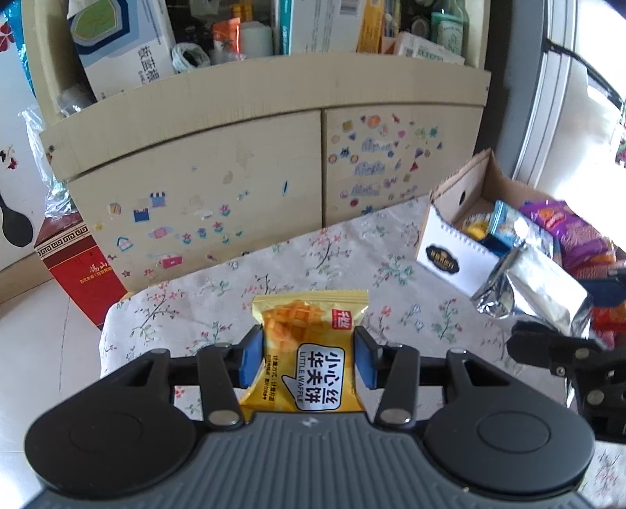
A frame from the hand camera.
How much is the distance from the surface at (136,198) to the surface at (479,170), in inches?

16.1 inches

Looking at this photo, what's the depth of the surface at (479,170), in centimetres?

32.6 centimetres

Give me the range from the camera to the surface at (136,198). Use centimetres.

24.7 centimetres

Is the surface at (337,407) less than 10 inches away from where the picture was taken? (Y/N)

Y

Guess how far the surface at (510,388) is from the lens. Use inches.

2.4 inches

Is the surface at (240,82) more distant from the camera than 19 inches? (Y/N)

N

